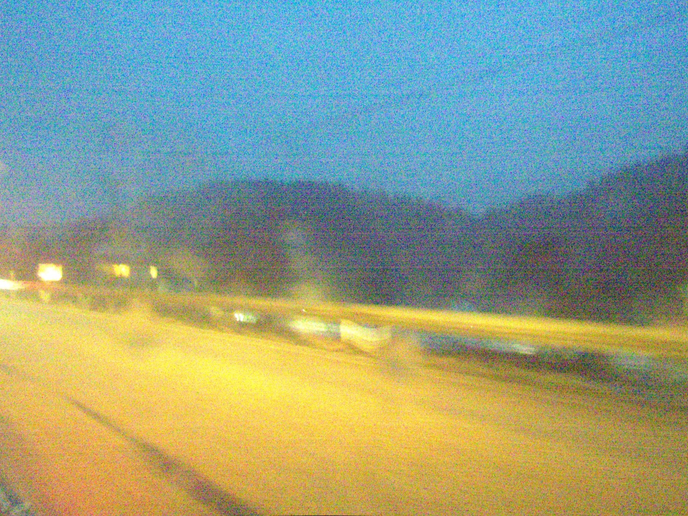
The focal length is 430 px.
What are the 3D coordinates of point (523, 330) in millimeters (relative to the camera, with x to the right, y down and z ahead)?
(2409, 951, 5891)

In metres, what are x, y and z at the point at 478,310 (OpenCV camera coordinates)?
(1.91, 0.73, 6.20)

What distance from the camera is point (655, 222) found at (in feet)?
60.6

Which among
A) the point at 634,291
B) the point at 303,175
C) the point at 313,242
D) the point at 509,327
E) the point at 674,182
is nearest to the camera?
the point at 313,242

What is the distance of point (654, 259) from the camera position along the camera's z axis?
19.6 m

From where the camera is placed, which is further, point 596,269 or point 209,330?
point 209,330

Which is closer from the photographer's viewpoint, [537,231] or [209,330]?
[537,231]

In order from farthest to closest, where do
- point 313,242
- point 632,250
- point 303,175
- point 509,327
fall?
1. point 632,250
2. point 509,327
3. point 303,175
4. point 313,242

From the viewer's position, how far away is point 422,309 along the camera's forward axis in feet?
22.2

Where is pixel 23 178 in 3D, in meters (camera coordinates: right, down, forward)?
(-12.72, -3.07, 16.49)

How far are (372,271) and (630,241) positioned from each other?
102 ft

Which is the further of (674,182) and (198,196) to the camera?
(674,182)

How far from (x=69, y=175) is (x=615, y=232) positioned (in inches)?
1020

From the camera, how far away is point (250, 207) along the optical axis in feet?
112

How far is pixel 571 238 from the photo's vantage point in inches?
815

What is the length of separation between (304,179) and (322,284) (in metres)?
67.2

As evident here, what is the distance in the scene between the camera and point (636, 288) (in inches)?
814

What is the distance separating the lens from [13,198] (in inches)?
644

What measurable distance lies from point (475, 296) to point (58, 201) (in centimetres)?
1778

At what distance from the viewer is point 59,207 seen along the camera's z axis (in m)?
17.1

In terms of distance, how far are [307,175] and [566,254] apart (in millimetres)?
19652

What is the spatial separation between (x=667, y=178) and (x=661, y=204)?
4.47 m

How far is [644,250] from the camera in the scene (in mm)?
21956
